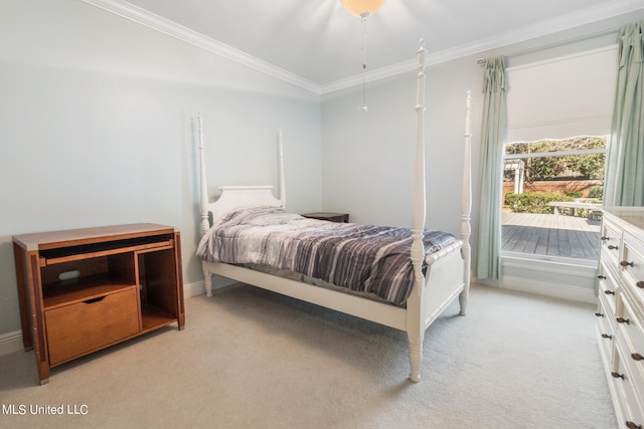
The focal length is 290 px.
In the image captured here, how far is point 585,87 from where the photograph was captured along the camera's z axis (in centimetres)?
264

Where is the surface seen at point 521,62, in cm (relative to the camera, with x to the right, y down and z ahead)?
(203, -154, 290)

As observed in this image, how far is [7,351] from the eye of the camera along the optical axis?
6.41 feet

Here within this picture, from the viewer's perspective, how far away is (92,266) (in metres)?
2.24

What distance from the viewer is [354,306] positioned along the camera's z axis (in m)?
1.88

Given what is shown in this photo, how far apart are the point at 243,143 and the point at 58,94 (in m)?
1.62

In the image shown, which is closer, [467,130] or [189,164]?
[467,130]

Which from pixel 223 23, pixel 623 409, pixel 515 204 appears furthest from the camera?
pixel 515 204

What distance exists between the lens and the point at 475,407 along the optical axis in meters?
1.45

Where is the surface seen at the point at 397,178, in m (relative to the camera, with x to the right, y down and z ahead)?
(1.00, -0.47, 3.75)

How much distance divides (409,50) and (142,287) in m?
3.65

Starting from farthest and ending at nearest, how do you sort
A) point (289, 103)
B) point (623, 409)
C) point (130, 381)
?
point (289, 103), point (130, 381), point (623, 409)

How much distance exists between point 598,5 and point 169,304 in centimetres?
441

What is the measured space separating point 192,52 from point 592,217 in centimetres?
433

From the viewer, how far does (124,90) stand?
2.44m

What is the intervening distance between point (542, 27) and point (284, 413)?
3.83m

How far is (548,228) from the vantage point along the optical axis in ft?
10.2

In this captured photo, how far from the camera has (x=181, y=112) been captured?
2828 mm

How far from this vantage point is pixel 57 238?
1766 millimetres

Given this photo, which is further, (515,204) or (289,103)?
(289,103)

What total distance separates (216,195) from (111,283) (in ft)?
4.47

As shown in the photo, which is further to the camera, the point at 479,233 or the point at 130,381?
the point at 479,233

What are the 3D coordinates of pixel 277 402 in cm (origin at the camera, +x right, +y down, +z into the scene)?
(-23, 98, 149)
